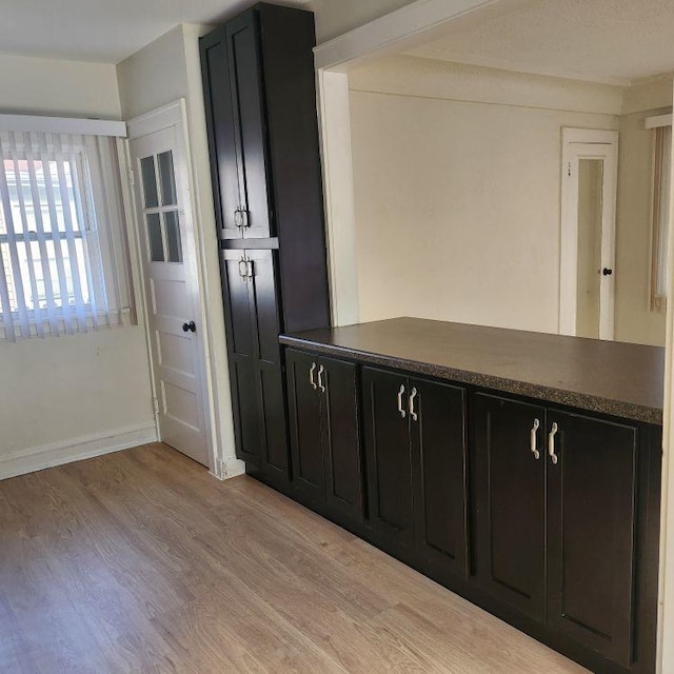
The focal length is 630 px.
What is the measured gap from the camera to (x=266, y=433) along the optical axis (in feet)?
11.0

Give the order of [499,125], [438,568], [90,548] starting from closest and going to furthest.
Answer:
[438,568] < [90,548] < [499,125]

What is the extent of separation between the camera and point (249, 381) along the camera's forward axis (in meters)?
3.43

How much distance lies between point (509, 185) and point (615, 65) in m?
1.16

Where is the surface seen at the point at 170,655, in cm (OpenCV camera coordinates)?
(-57, 108, 214)

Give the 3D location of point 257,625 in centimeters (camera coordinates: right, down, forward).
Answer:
(-29, 104, 229)

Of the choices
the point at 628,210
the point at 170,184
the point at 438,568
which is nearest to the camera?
the point at 438,568

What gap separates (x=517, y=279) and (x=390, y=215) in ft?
4.28

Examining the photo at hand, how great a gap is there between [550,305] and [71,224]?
351 centimetres

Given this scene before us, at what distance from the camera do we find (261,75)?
2936mm

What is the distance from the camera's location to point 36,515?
327 centimetres

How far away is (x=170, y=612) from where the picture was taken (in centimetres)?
239

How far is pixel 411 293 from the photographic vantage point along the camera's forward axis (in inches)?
163

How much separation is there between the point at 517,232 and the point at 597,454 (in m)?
3.17

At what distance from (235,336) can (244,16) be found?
1592 mm

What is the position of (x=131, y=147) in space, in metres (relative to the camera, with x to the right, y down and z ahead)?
(-1.29, -1.18, 3.94)

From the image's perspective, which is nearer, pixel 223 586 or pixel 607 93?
pixel 223 586

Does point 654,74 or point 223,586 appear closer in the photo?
point 223,586

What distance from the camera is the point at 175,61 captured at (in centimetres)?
334

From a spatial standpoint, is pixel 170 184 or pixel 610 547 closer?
pixel 610 547

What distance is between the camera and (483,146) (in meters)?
4.38

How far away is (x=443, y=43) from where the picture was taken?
3.85 meters

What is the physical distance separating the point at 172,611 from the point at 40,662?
0.46 metres
